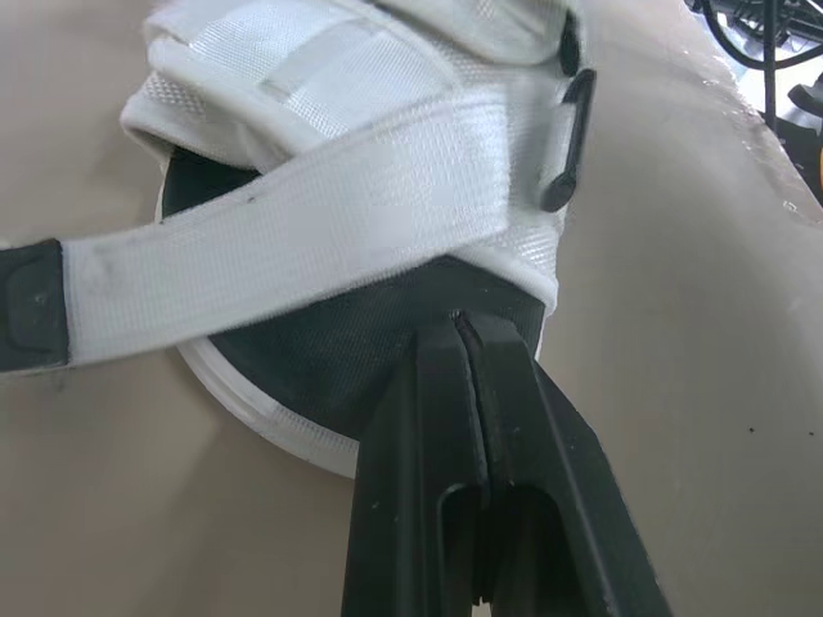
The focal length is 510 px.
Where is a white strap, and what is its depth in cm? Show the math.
Position in the image: (409, 189)
Edges: (68, 320), (508, 150)
Span in the image = √((508 - 68)² + (320 - 150)²) = 472 px
Actual span ≈ 8.6 cm
Distance from the camera = focal length × actual span / span in the image = 510 × 8.6 / 472 = 9.3 cm
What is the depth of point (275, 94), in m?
0.100
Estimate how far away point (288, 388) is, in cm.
9.2
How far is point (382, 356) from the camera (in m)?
0.094
